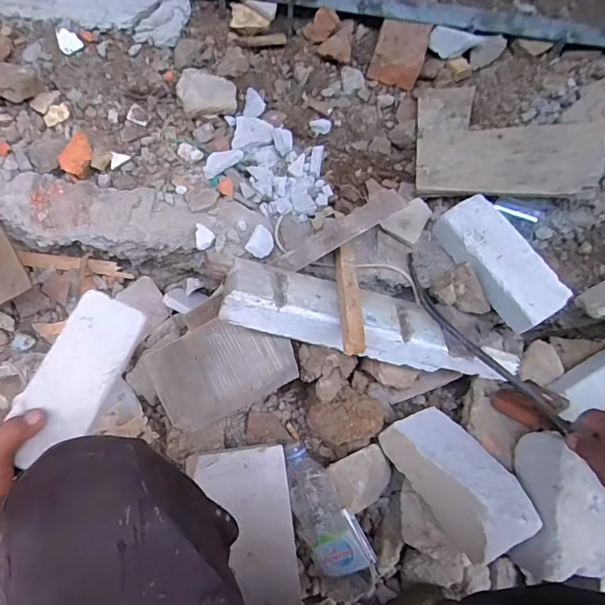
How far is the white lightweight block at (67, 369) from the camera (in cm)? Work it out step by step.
Edges: (126, 304), (17, 468)
True span ≈ 20.6 cm
Span in the image = √((126 - 17)² + (468 - 304)²) = 197 px
Focal length ≈ 450 px
Depth = focal length · true span / span in the image = 450 · 20.6 / 197 = 47.1 cm
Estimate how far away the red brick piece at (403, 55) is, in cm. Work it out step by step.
Edges: (409, 22), (389, 86)
True span ≈ 11.0 cm
Span in the image = √((409 - 389)² + (86 - 22)²) = 67 px
Depth = focal length · true span / span in the image = 450 · 11.0 / 67 = 73.9 cm
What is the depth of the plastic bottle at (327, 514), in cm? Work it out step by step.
Edges: (290, 443), (361, 598)
True span ≈ 23.6 cm
Span in the image = √((361 - 290)² + (598 - 443)²) = 170 px
Depth = focal length · true span / span in the image = 450 · 23.6 / 170 = 62.5 cm
